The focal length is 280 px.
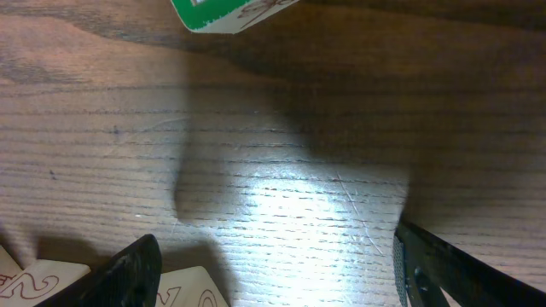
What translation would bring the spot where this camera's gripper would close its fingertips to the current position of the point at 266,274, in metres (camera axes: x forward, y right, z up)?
(0.018, -0.001, -0.015)

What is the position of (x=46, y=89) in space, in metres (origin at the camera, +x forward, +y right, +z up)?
(0.096, -0.078, 0.022)

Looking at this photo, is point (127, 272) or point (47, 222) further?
point (47, 222)

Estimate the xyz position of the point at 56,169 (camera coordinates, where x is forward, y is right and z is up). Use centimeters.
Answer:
(10.9, -8.5, -0.7)

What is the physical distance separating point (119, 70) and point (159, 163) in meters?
0.03

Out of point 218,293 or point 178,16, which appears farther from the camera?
point 218,293

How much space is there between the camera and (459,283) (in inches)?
2.55

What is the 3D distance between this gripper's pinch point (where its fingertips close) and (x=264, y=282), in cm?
2.8

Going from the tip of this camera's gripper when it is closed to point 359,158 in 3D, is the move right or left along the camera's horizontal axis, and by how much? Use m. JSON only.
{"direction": "right", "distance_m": 0.028}

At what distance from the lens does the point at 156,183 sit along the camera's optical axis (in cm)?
10.4

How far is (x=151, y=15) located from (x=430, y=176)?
0.321ft

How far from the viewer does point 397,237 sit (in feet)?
0.31

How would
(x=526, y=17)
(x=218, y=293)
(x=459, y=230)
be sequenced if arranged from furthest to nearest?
(x=218, y=293) > (x=459, y=230) > (x=526, y=17)

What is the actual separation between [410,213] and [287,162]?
4.5 cm

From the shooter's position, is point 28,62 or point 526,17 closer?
point 526,17

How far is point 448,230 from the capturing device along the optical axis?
9.3cm

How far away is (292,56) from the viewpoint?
7.9 centimetres

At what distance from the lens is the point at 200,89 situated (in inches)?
3.43

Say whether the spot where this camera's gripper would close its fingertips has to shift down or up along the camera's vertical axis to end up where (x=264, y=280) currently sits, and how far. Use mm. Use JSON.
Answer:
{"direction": "down", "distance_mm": 18}

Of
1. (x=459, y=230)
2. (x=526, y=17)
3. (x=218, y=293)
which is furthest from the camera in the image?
(x=218, y=293)

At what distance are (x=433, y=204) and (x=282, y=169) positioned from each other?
0.05 m

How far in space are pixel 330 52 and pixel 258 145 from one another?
3.6cm

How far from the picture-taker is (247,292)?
118 millimetres

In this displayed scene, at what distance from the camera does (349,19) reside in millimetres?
73

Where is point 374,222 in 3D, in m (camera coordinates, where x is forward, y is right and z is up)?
(0.096, 0.036, -0.024)

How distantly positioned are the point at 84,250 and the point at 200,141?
0.271 feet

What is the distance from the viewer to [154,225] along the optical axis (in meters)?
0.11
